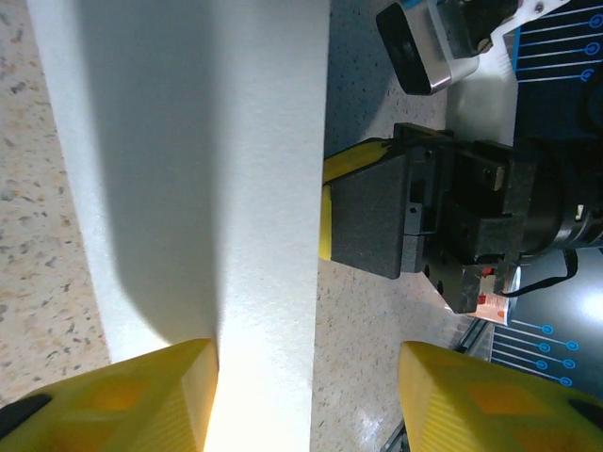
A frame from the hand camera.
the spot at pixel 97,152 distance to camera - 101 millimeters.
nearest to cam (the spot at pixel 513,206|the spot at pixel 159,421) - The spot at pixel 159,421.
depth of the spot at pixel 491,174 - 142 millimeters.
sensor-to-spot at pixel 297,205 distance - 83 millimeters.
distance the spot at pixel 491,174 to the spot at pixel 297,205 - 97 millimeters.
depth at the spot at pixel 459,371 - 73 millimeters.
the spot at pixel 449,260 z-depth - 156 millimeters.
